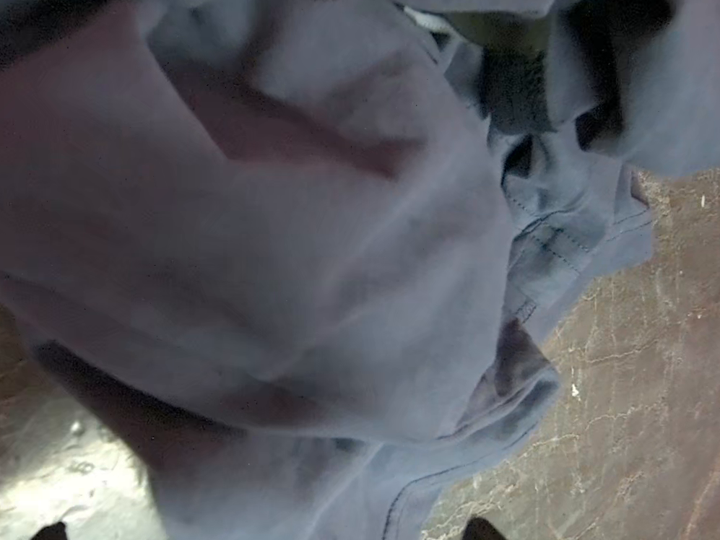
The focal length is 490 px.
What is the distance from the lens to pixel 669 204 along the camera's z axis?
296 mm

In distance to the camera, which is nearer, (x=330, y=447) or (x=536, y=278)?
(x=330, y=447)

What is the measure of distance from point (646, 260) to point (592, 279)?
50 mm

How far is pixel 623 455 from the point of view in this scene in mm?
300

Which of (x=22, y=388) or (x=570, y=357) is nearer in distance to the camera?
(x=22, y=388)

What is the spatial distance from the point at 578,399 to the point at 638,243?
2.98 inches

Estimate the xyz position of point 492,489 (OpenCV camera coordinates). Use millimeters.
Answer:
(54, 89, 226)

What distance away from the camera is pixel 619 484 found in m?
0.301

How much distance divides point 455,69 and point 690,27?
0.180ft

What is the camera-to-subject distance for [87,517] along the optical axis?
0.371ft

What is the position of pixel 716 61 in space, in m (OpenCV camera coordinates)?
(0.093, -0.052, 0.152)

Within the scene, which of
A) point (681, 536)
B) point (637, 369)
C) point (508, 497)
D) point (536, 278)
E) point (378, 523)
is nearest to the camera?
point (378, 523)

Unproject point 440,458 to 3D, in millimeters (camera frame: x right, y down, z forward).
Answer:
(26, 61, 177)

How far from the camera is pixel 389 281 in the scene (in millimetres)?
109

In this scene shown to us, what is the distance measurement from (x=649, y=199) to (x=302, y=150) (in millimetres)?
240

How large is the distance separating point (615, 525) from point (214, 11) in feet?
1.065

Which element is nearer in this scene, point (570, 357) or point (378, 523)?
point (378, 523)

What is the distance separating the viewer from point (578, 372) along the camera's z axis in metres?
0.258

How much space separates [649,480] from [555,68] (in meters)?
0.274

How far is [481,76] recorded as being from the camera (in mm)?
148

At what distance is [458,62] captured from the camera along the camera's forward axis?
0.141 m

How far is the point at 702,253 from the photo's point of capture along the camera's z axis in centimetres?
32.8

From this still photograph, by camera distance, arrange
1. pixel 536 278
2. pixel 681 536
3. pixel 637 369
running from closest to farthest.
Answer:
pixel 536 278 → pixel 637 369 → pixel 681 536
